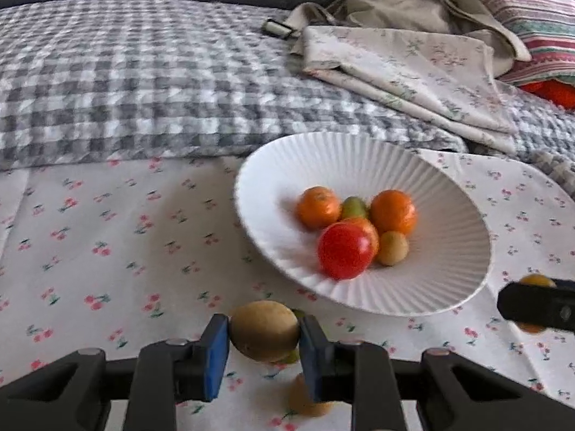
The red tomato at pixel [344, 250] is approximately 3.7 cm in width.
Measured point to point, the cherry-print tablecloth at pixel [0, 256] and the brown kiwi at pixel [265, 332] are 25.0 cm apart.
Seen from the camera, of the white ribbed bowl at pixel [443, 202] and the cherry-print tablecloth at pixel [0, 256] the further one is the white ribbed bowl.
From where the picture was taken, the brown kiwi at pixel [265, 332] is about 13.5 cm away.
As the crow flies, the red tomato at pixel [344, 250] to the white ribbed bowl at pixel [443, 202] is 14.9 cm.
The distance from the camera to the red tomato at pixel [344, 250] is 25.6 cm.
